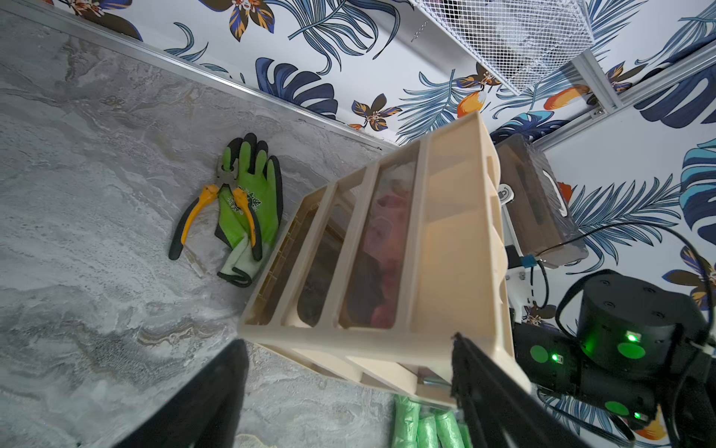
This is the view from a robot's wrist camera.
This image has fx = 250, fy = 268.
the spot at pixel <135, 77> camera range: 372 millimeters
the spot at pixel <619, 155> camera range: 649 millimeters
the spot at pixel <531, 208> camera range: 622 millimeters
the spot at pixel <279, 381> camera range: 335 millimeters
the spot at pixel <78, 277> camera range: 265 millimeters
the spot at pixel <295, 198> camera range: 457 millimeters
